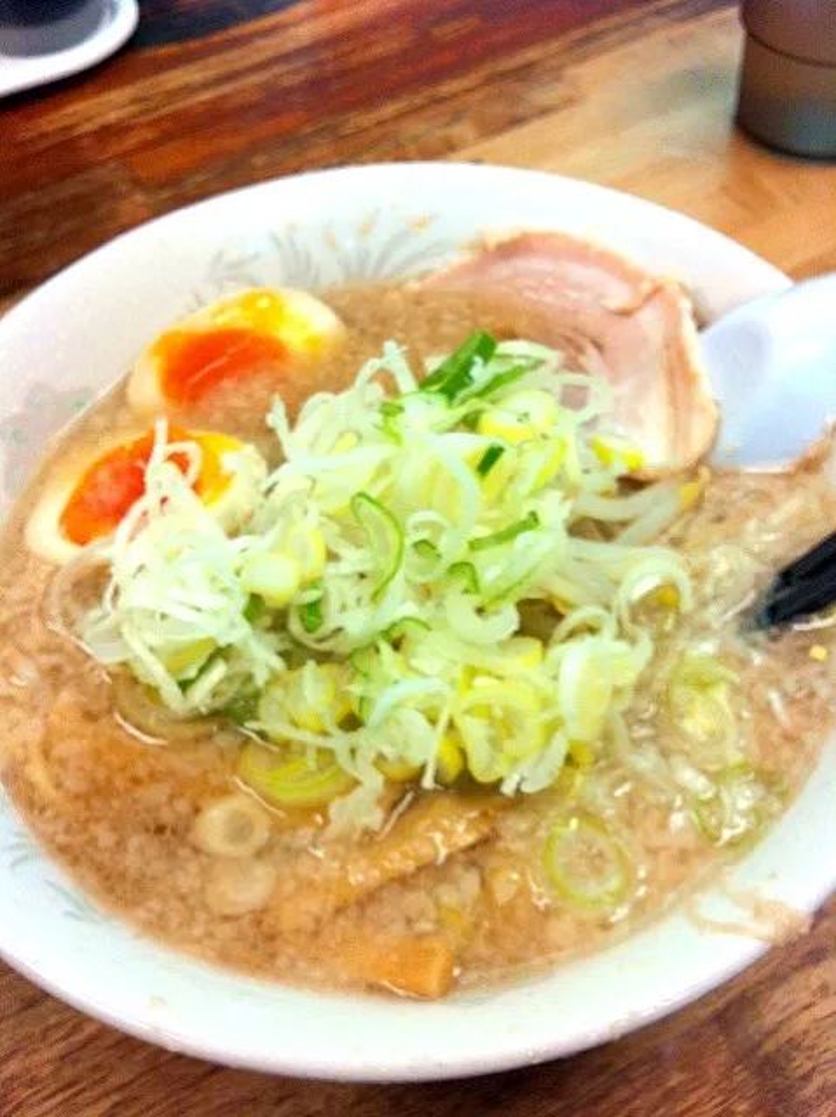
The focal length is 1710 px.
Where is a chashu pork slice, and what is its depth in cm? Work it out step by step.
Pixel: (606, 334)
Edge pixels: (494, 243), (714, 431)
Size in pixels = √((714 − 494)² + (431 − 243)²) = 289 px
Actual size ≈ 6.4 cm
Depth = focal length × actual size ÷ size in pixels = 1710 × 6.4 ÷ 289 = 37.9 cm
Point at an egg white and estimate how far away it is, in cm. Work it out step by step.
Pixel: (72, 473)
Edge pixels: (28, 519), (266, 472)
Size in pixels = √((266 − 28)² + (519 − 472)²) = 243 px
Actual size ≈ 4.9 cm
Depth = focal length × actual size ÷ size in pixels = 1710 × 4.9 ÷ 243 = 34.5 cm
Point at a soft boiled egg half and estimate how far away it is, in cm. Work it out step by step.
Pixel: (124, 484)
Edge pixels: (30, 517), (260, 458)
Size in pixels = √((260 − 30)² + (517 − 458)²) = 237 px
Actual size ≈ 4.9 cm
Depth = focal length × actual size ÷ size in pixels = 1710 × 4.9 ÷ 237 = 35.4 cm
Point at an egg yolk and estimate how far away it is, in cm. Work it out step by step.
Pixel: (130, 482)
Edge pixels: (61, 515), (234, 440)
Size in pixels = √((234 − 61)² + (515 − 440)²) = 189 px
Actual size ≈ 3.9 cm
Depth = focal length × actual size ÷ size in pixels = 1710 × 3.9 ÷ 189 = 35.3 cm
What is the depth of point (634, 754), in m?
0.313
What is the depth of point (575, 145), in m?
0.462
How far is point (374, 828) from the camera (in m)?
0.307
